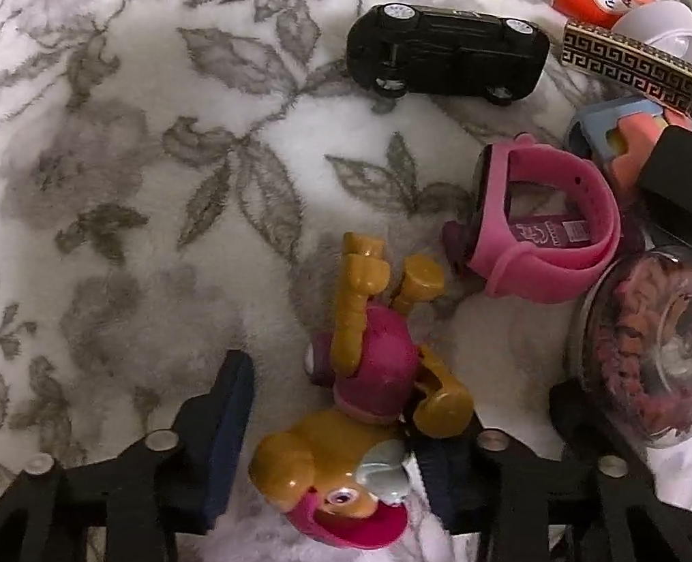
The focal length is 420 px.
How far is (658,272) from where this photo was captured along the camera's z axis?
4.39 inches

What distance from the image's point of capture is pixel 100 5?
142 mm

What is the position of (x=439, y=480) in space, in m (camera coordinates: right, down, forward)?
(0.019, 0.040, 0.076)

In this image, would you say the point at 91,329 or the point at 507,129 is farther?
the point at 507,129

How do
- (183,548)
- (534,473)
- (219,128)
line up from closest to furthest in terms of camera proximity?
(534,473)
(183,548)
(219,128)

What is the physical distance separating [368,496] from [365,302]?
45 mm

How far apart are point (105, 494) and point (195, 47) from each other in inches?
6.13

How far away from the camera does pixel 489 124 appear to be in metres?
0.142

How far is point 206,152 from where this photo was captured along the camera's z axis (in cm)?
13.3

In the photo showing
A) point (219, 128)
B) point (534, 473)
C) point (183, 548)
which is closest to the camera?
point (534, 473)

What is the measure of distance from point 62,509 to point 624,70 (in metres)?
0.225

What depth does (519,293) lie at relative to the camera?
10.4 cm

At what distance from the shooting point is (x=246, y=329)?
0.408 feet

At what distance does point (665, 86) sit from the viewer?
122 mm

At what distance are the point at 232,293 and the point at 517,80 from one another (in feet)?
0.411

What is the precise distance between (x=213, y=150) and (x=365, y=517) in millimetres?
121

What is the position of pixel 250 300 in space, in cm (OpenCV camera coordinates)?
(-2.9, 0.6, 12.6)

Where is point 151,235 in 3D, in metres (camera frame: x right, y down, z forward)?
(-0.064, -0.015, 0.127)

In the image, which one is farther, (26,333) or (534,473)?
(26,333)

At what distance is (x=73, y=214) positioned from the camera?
126mm

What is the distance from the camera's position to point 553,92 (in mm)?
147

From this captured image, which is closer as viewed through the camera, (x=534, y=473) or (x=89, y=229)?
(x=534, y=473)

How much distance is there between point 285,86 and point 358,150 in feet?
0.122
